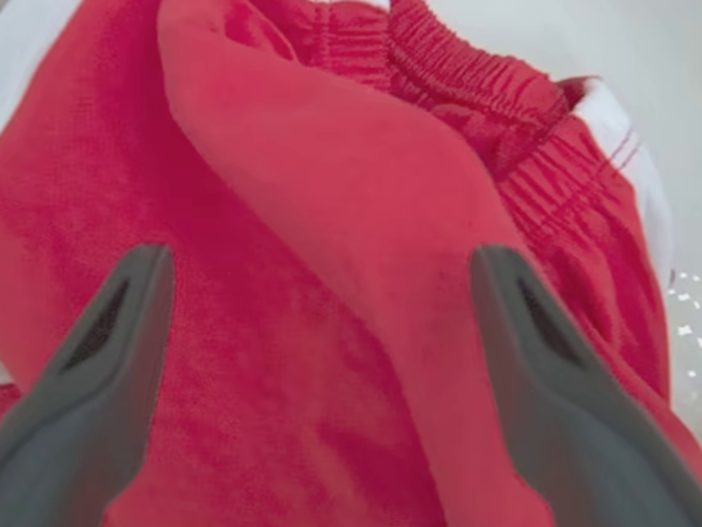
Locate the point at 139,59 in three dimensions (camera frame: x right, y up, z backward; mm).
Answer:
(-48, 46, -164)

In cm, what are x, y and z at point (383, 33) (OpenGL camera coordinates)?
(0.8, 5.9, -18.7)

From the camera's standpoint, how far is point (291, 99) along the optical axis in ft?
0.455

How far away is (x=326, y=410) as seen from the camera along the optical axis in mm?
152

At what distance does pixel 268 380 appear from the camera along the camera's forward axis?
0.156m

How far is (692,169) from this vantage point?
244 mm

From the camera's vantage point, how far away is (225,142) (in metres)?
0.137

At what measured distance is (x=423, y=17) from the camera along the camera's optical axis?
194 millimetres

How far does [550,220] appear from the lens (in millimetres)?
165

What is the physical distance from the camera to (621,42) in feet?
0.793

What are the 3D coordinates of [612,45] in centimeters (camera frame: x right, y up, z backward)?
(8.6, 7.2, -24.2)

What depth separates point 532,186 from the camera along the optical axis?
16.7cm
